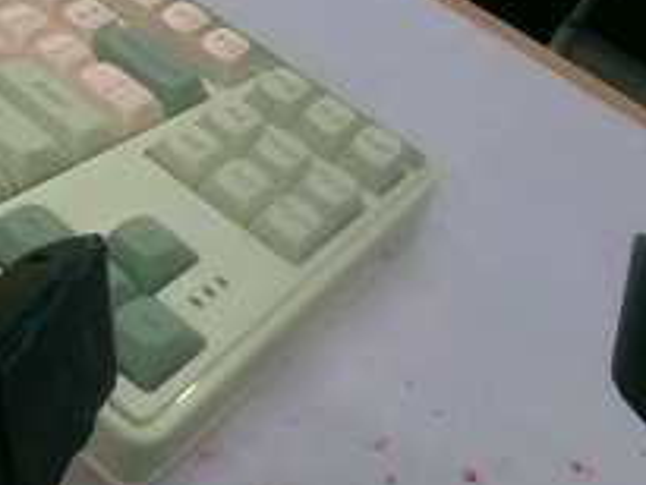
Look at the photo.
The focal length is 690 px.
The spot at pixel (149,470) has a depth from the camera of 0.15 m.
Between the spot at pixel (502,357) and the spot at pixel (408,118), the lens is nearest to the spot at pixel (502,357).
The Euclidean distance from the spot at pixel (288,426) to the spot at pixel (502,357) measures 0.09 m.
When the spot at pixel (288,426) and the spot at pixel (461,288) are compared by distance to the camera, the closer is the spot at pixel (288,426).
